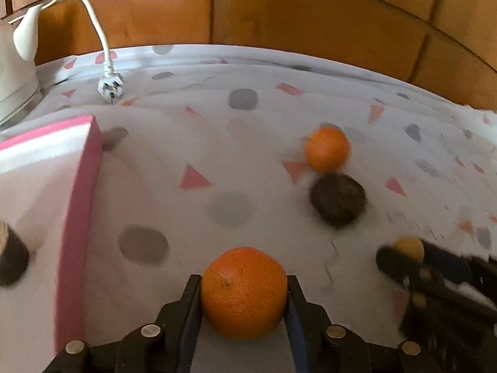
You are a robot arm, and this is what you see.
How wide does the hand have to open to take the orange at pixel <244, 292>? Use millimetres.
The width of the orange at pixel <244, 292> is 36 mm.
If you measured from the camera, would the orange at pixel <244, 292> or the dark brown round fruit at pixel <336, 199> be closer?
From the camera's viewpoint, the closer of the orange at pixel <244, 292> and the dark brown round fruit at pixel <336, 199> is the orange.
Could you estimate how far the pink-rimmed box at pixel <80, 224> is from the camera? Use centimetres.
In this image, the depth of the pink-rimmed box at pixel <80, 224> is roughly 12.9 cm.
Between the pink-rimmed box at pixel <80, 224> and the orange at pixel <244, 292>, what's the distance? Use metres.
The distance of the pink-rimmed box at pixel <80, 224> from the orange at pixel <244, 292> is about 0.103 m.
